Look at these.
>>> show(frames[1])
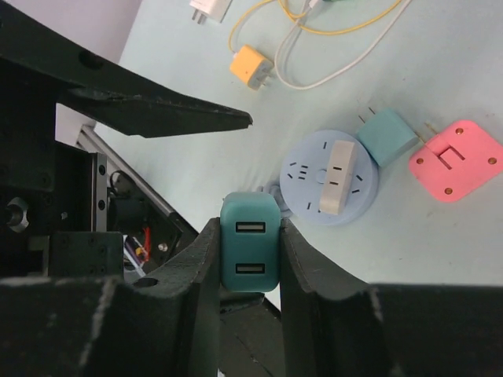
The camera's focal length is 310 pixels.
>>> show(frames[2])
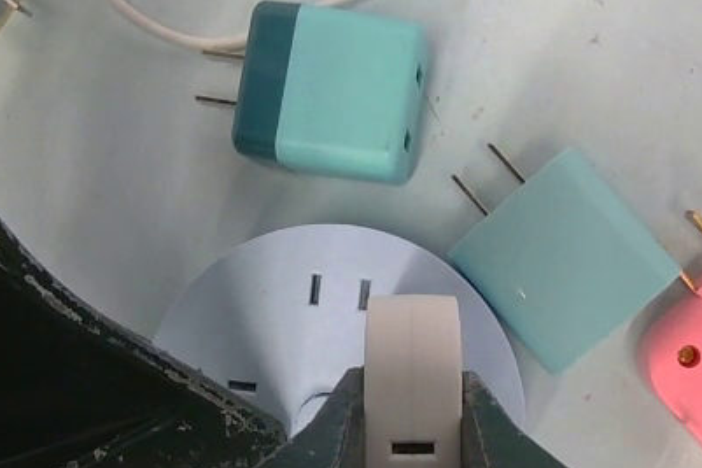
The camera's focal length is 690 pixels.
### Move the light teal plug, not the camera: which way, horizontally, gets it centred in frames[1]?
left

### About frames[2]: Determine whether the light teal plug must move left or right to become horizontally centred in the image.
left

